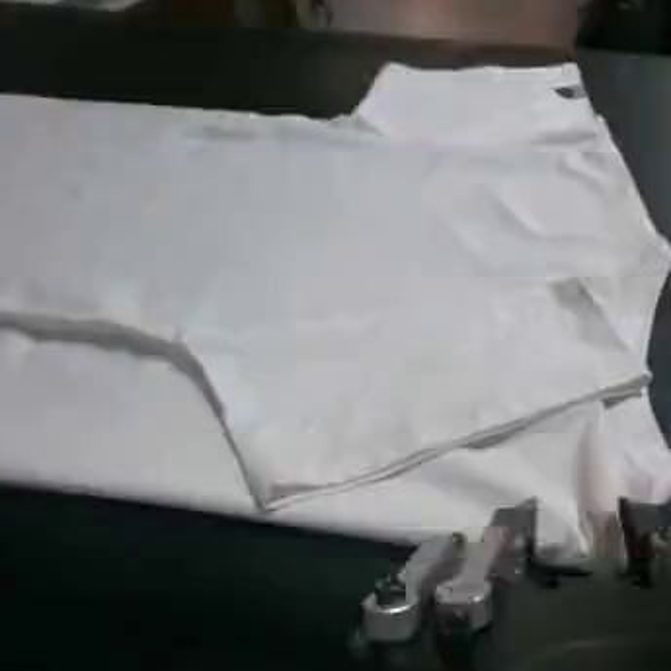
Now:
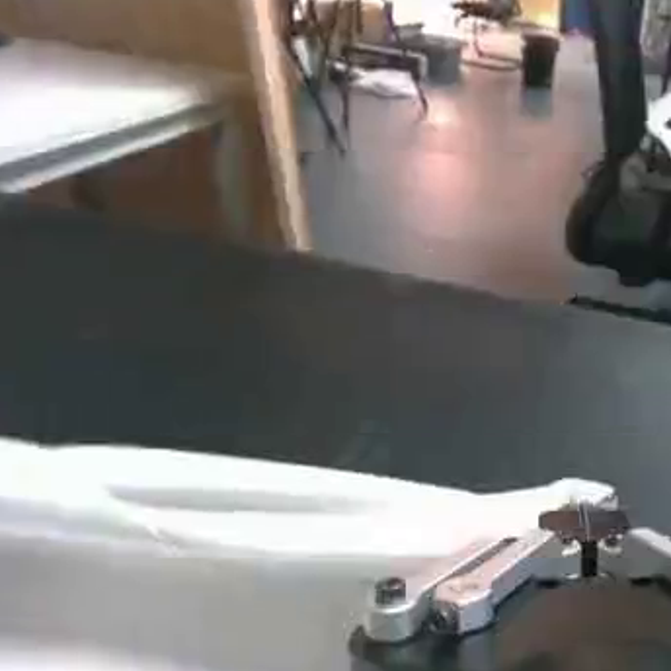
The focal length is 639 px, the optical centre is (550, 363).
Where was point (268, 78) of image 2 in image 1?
out of view
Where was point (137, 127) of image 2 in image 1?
out of view
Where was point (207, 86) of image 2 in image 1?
out of view
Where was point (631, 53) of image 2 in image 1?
out of view
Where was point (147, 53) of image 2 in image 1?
out of view
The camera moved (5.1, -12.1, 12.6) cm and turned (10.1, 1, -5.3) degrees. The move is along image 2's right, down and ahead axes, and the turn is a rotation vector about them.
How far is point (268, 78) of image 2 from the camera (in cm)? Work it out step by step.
Same point in image 1: out of view, so can't triangulate
Depth by eye ≈ 103.4 cm
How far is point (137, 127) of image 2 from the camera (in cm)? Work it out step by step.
Same point in image 1: out of view, so can't triangulate
Depth by eye ≈ 92.4 cm
